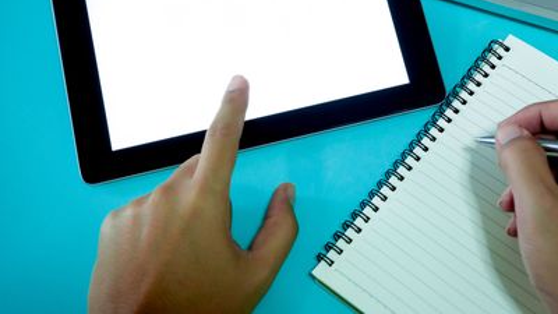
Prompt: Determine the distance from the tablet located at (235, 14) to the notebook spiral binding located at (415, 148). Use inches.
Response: Looks like 5.8 inches.

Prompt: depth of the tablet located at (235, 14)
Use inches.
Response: I'd estimate 25.2 inches.

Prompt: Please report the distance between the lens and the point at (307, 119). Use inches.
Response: Roughly 25.1 inches.

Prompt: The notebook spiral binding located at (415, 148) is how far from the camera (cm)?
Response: About 63.9 centimeters from the camera.

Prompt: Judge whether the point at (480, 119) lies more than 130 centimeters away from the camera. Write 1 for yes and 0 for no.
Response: 0

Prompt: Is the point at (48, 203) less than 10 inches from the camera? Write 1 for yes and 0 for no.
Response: 0

